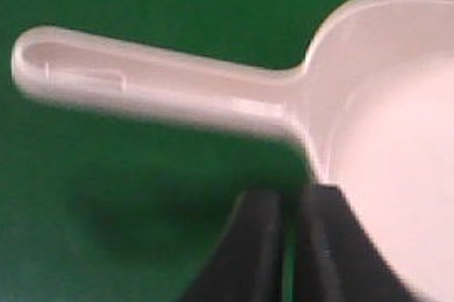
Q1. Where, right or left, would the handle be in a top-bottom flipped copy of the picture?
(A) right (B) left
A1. (B)

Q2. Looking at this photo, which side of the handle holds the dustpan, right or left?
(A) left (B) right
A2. (B)

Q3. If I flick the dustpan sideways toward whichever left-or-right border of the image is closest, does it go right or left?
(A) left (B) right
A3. (B)

